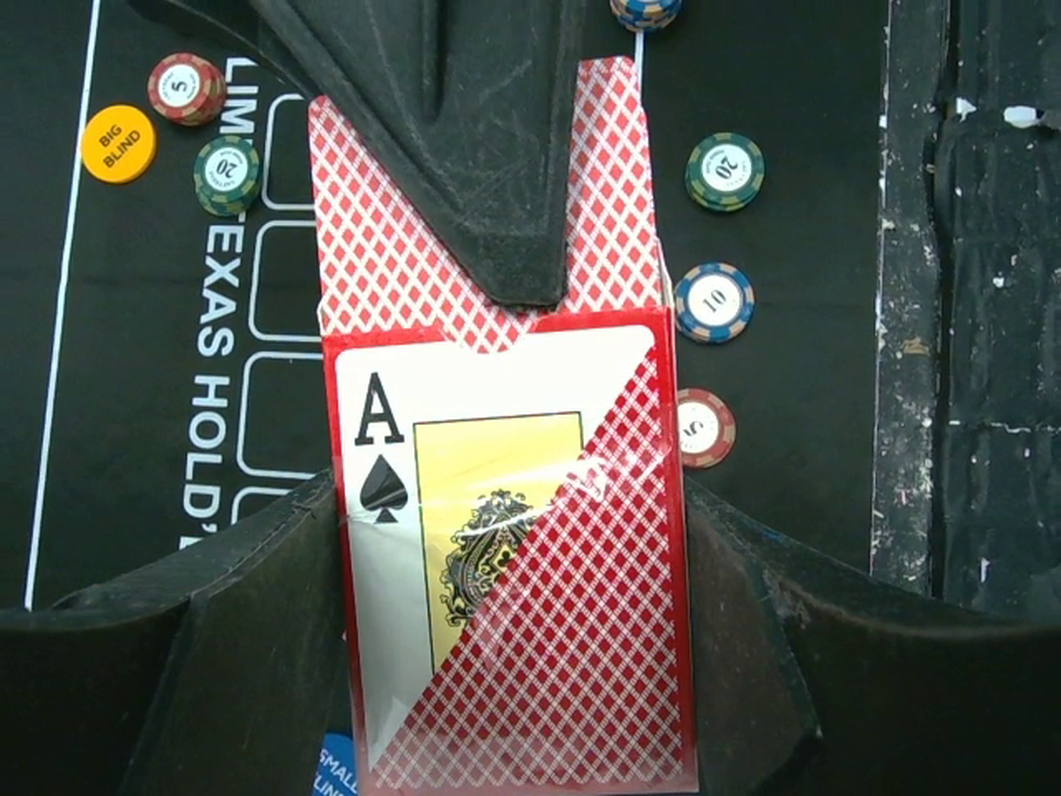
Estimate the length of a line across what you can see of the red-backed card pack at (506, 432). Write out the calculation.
Actual size ~ 6.3 cm
Edge pixels: (333, 442), (674, 424)
Size in pixels = sqrt((674 - 333)**2 + (442 - 424)**2) = 341 px
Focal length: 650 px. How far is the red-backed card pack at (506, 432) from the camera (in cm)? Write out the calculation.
Distance = focal length * actual size / size in pixels = 650 * 6.3 / 341 = 12.0 cm
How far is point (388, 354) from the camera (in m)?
0.122
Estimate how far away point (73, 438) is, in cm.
38.8
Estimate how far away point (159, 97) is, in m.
0.382
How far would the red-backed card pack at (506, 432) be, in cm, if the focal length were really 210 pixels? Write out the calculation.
Distance = focal length * actual size / size in pixels = 210 * 6.3 / 341 = 3.9 cm
